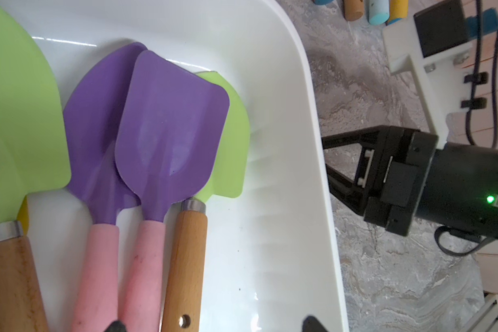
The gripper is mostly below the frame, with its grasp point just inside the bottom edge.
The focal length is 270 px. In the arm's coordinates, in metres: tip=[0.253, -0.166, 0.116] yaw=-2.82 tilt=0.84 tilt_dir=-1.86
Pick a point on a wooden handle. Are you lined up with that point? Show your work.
Wooden handle: at (16, 307)
Going straight down, the gripper lands at: (144, 291)
Gap right in the image ~ -0.061 m
Gap up in the image ~ 0.001 m
Image right, in the arm's axes = (cos(yaw), sin(yaw)) = (cos(-2.82), sin(-2.82)) = (-0.949, -0.316)
Image up, in the arm's axes = (-sin(yaw), cos(yaw)) = (0.316, -0.949)
Move = gap right * image right + gap up * image up = -0.061 * (-0.949, -0.316) + 0.001 * (0.316, -0.949) = (0.058, 0.018) m
New position = tip + move = (0.253, -0.166) + (0.058, 0.018) = (0.311, -0.148) m
Length of the move = sqrt(0.058**2 + 0.018**2) = 0.061 m
Lined up (within 0.02 m)? 0.061 >= 0.02, so no
